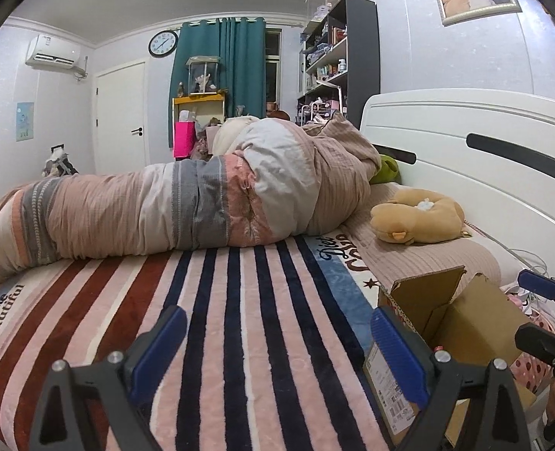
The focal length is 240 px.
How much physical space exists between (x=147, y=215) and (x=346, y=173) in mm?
558

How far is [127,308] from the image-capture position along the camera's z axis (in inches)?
15.92

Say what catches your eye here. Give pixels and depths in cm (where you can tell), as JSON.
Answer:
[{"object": "tan plush toy", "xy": [418, 219], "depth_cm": 51.5}, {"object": "box", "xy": [468, 326], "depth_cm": 22.7}, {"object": "white headboard", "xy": [472, 150]}]

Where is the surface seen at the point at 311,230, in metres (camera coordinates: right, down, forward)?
(0.107, 0.015, 0.731)

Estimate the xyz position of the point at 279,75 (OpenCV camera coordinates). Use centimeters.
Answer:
(1.8, -195.5, 260.9)

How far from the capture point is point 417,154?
2.930 feet

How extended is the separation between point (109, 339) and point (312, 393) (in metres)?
0.37

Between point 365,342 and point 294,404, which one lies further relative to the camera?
point 365,342

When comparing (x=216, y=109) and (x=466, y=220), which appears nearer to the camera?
(x=466, y=220)

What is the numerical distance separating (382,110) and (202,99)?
2.10m

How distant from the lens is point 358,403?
9.66 inches

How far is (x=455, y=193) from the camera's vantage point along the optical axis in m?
0.68

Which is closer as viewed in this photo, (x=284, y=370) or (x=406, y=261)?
(x=284, y=370)

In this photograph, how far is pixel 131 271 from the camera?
532mm

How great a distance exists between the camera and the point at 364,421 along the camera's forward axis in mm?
216

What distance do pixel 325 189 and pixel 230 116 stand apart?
2477mm

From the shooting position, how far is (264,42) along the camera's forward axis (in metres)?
2.32

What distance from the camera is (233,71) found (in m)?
2.42
